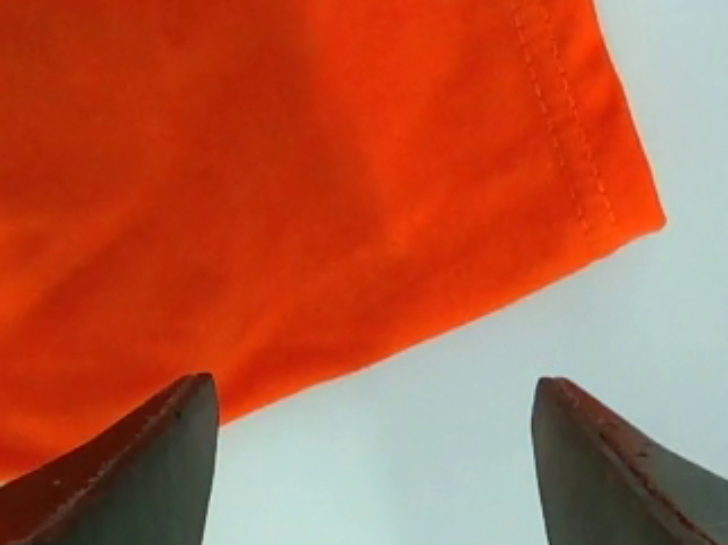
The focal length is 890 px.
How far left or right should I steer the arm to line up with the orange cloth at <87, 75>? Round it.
Left 6 centimetres
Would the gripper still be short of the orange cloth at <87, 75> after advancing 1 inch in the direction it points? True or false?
True
